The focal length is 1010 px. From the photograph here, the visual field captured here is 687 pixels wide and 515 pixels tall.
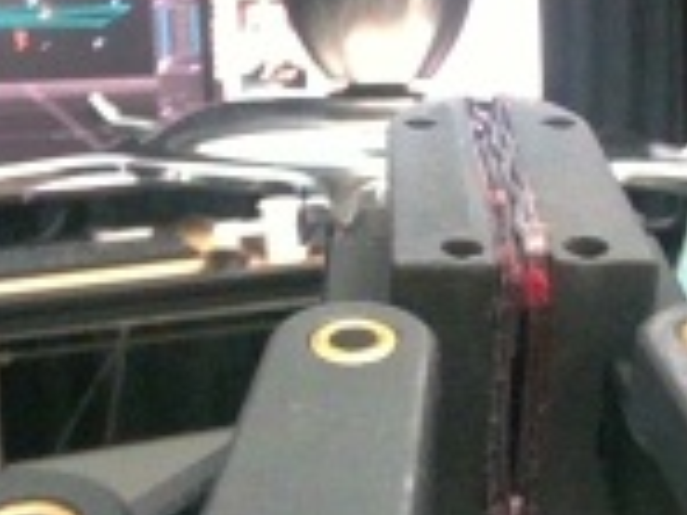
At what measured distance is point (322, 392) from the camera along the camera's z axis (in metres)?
0.070

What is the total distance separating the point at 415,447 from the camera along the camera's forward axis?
0.065 m

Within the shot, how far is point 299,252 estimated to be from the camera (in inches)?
54.15

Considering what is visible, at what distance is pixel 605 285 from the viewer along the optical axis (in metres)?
0.084

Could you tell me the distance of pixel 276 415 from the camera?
6.7 cm

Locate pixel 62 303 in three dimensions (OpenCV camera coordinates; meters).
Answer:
(-0.300, 0.047, 1.106)

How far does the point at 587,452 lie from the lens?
0.089m

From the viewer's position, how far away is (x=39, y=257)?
1459 mm

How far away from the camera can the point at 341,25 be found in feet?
0.504

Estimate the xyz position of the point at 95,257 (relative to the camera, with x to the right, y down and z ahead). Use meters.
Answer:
(-0.353, -0.003, 1.466)

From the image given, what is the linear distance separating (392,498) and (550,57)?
2439mm

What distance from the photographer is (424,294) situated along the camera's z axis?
0.084m

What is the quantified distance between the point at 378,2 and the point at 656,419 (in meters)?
0.095

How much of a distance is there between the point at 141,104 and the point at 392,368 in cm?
162.1

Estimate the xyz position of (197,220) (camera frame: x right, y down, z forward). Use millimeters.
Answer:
(-244, -65, 1717)
